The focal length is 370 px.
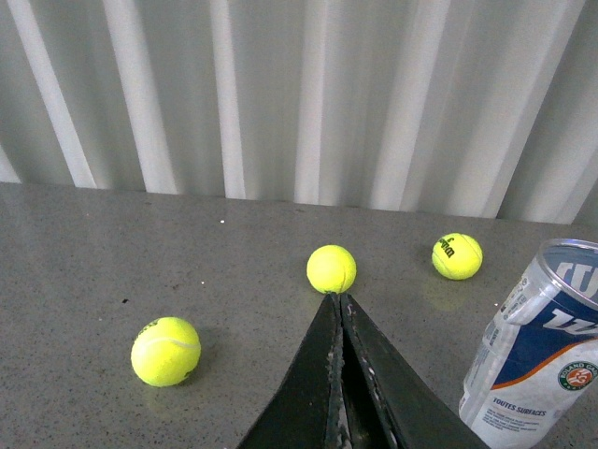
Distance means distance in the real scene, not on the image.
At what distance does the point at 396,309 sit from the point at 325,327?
446 mm

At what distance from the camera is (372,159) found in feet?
2.22

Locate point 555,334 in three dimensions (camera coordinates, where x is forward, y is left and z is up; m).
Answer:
(0.261, -0.182, -0.074)

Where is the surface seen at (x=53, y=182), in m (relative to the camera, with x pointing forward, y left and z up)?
(0.751, 0.497, 0.095)

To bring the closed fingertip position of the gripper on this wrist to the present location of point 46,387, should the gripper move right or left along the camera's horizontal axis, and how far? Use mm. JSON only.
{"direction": "left", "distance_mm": 266}

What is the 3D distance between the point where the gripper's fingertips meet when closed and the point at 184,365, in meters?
0.32

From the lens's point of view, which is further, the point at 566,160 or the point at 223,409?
the point at 566,160

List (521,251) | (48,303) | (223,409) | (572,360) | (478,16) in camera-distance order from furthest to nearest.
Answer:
(521,251) > (478,16) > (48,303) > (223,409) > (572,360)

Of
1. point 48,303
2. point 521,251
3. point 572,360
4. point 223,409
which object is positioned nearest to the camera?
point 572,360

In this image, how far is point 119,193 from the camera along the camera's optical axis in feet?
2.39

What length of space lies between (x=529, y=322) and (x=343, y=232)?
0.40m

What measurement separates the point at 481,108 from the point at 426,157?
11.7 centimetres

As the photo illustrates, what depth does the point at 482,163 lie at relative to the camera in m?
0.66

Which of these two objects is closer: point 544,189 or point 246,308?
point 246,308

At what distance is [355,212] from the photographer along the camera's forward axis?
714mm

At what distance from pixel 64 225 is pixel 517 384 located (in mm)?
670

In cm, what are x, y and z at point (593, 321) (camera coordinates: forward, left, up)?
(24.1, -19.3, -6.0)

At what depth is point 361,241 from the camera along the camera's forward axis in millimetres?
632

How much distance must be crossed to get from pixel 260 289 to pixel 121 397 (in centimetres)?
21.0

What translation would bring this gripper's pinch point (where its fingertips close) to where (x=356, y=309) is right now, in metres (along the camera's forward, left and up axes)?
(-0.011, -0.005, 0.002)

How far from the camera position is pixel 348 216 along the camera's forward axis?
70.2 cm

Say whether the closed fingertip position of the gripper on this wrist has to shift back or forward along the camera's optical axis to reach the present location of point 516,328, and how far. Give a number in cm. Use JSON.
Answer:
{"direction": "forward", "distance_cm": 17.4}

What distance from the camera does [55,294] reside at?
0.49 meters

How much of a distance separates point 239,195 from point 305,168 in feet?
0.45

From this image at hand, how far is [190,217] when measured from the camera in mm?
668

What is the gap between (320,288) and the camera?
1.631 feet

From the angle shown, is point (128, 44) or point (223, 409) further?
point (128, 44)
